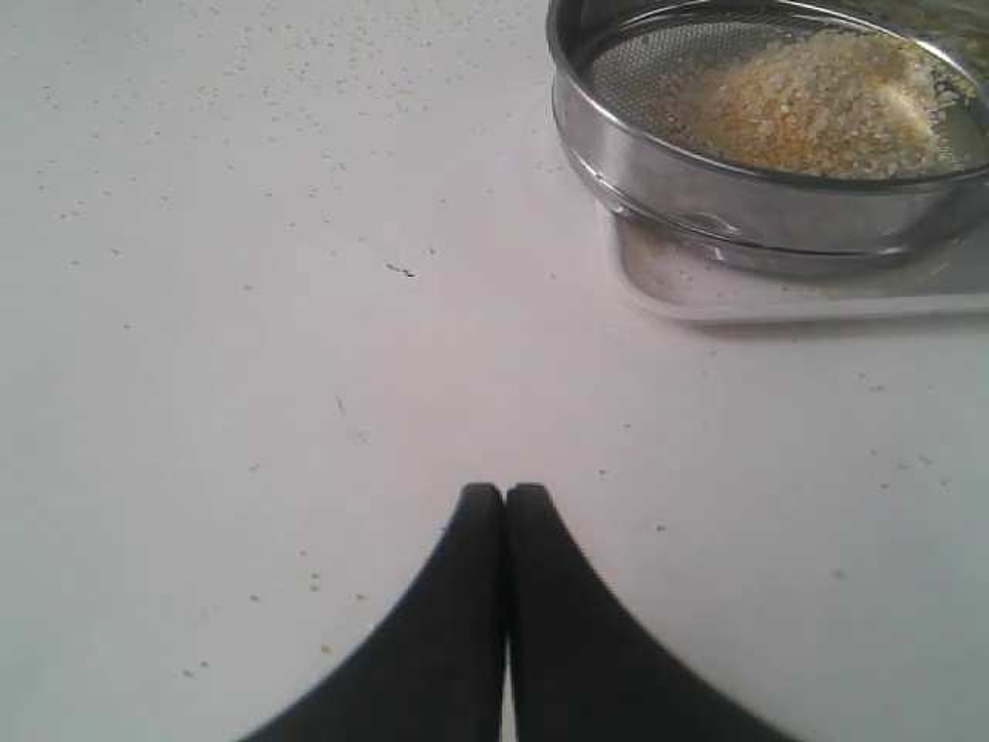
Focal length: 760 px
As viewed by the camera, the gripper fingers sit, relative to the grains near (813, 108), on the left.
In image coordinates, the sieve near (728, 194) lies on the following side of the gripper: right.
